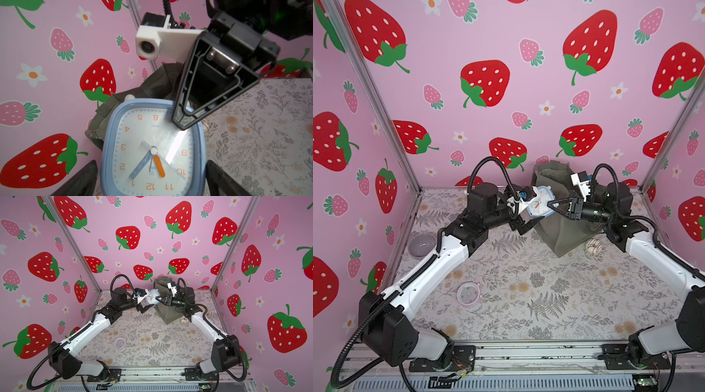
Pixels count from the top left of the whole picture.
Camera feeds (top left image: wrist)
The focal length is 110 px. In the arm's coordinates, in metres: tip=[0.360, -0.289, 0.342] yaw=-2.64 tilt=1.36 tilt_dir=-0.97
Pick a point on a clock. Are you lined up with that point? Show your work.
Clock: pixel (152, 144)
Spot straight below the gripper: (156, 167)
Offset right in the picture ≈ 0.000 m
Offset up in the picture ≈ 0.017 m
Picture right, in the arm's axes = (cos(yaw), sin(yaw)) = (cos(-2.64), sin(-2.64)) = (-0.877, -0.481)
Picture up, in the arm's axes = (-sin(yaw), cos(yaw)) = (0.481, -0.877)
Move = offset right × picture right + offset up × picture up = 0.000 × (-0.877, -0.481) + 0.017 × (0.481, -0.877) = (0.008, -0.015) m
Goal = tip + move = (0.360, -0.289) + (0.008, -0.015) = (0.368, -0.304) m
Length of the move = √(0.008² + (-0.015)²) = 0.017 m
Lined up (within 0.02 m)? 0.017 < 0.02, so yes
